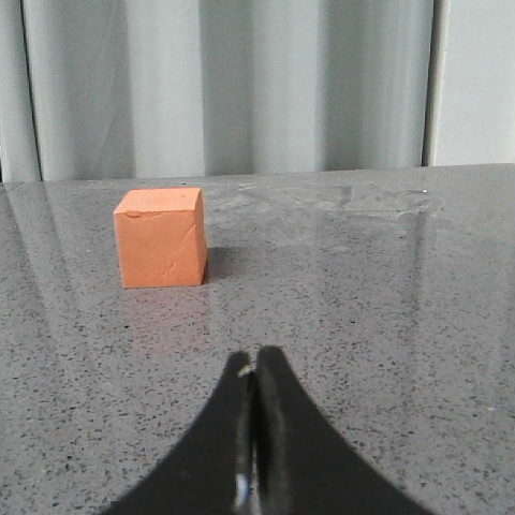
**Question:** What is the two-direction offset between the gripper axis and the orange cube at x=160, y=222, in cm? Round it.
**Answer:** Left: 7 cm, down: 5 cm

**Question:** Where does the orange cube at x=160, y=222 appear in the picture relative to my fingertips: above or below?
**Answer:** Above

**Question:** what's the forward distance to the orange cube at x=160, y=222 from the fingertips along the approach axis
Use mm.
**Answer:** 271 mm

